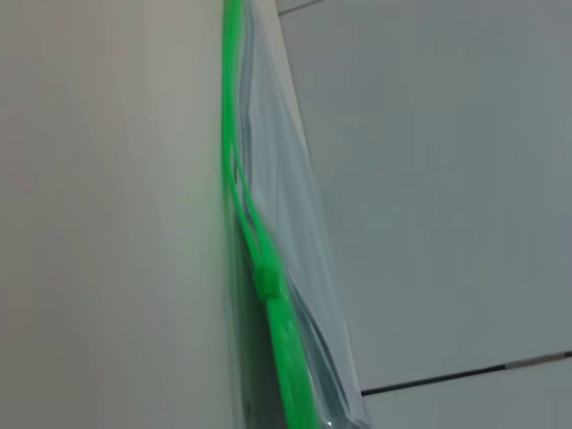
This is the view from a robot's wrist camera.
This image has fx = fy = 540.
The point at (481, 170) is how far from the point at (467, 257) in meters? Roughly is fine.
A straight line from the point at (467, 257) to the point at (481, 170) would be 0.07 metres long.
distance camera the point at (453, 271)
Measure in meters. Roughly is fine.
The photo places the point at (453, 271) at a depth of 0.44 metres.
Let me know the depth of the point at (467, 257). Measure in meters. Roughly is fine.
The camera is separated from the point at (467, 257) by 0.44 metres.
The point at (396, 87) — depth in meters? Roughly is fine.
From the lens, the point at (396, 87) is about 0.49 metres away.
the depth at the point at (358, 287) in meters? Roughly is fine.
From where the picture was taken, the point at (358, 287) is about 0.45 metres away.
